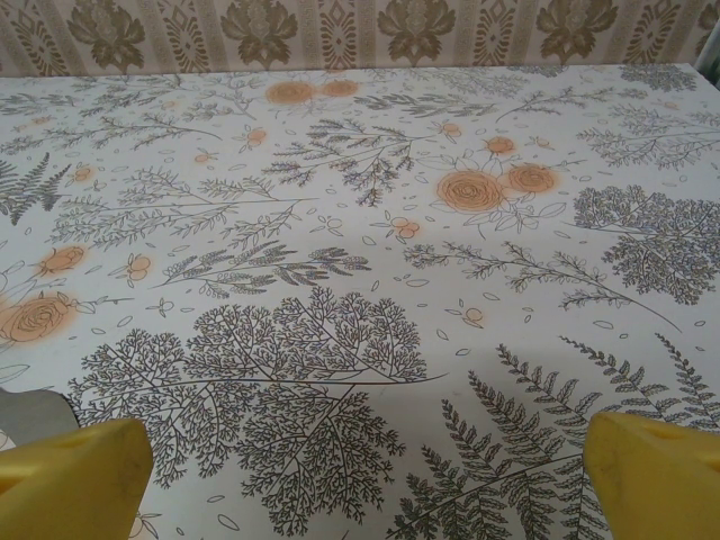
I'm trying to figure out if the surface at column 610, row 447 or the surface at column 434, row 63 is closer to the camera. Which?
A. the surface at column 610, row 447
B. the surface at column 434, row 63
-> A.
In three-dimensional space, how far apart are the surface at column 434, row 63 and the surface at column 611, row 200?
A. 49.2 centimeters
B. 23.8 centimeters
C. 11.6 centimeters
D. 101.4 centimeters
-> B.
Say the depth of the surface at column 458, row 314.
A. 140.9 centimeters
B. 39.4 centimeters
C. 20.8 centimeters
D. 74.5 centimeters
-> C.
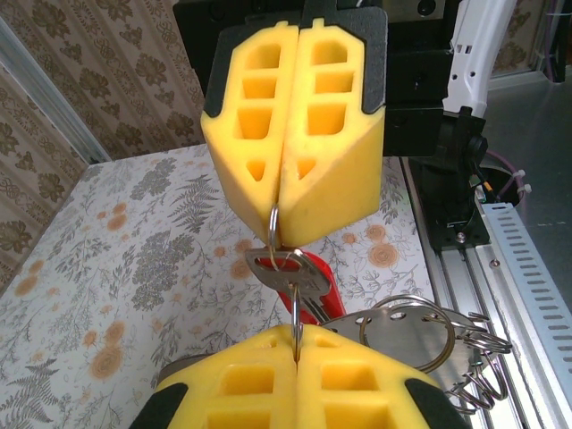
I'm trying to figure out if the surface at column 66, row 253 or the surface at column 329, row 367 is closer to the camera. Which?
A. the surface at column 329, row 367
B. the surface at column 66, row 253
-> A.
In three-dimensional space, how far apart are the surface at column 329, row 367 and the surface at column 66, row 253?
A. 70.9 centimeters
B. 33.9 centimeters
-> A.
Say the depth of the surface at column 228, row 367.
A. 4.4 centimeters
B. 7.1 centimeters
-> B.
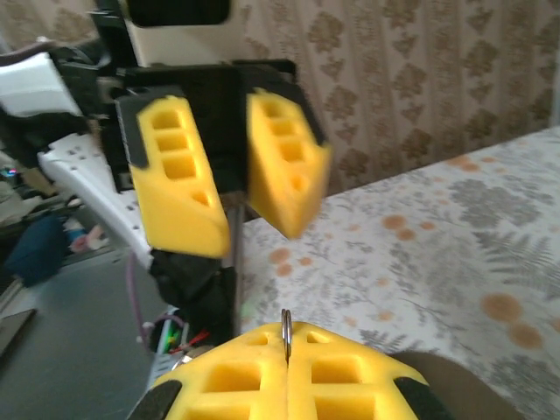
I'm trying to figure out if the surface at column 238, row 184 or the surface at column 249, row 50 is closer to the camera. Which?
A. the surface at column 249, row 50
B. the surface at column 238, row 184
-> B.
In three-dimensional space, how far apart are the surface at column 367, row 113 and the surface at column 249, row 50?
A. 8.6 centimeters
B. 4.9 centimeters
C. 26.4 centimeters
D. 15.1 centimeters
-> C.
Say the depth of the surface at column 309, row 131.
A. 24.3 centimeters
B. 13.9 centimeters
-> B.
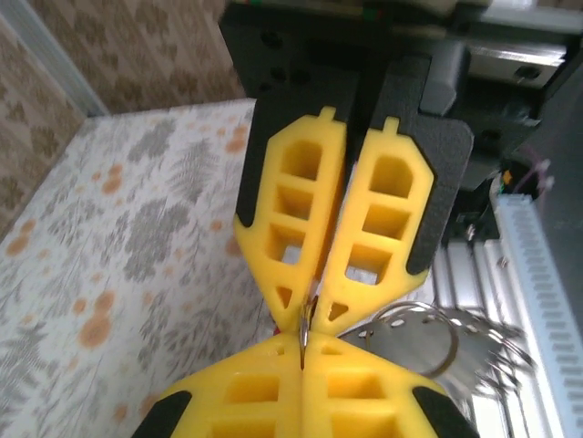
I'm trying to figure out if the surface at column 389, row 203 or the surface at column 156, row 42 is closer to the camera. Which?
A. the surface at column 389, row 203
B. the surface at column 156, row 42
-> A.
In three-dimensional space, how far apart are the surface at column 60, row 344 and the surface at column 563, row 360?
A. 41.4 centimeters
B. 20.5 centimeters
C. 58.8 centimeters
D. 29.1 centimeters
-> C.
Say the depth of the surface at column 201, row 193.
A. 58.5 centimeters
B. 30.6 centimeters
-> A.
